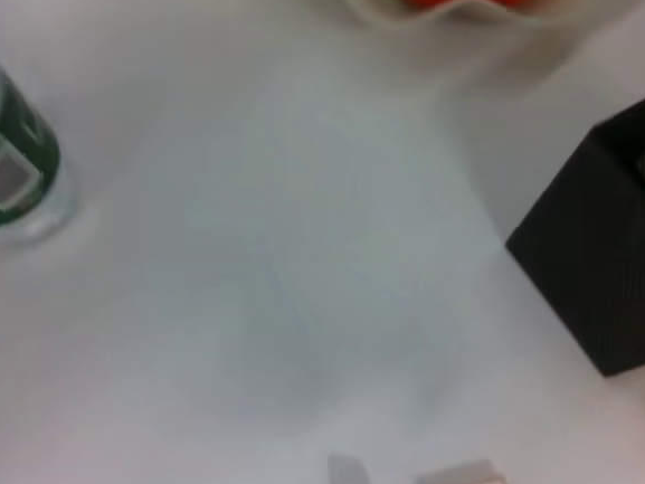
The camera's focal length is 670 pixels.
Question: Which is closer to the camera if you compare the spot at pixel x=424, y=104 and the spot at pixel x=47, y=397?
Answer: The spot at pixel x=47, y=397

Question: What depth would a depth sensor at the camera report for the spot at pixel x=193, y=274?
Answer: 305 millimetres

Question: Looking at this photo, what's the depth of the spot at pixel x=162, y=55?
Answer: 347 millimetres

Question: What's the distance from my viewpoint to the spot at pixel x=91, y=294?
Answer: 303 millimetres

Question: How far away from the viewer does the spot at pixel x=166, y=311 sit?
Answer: 300 millimetres

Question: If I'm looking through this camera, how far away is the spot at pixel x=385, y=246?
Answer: 307 millimetres

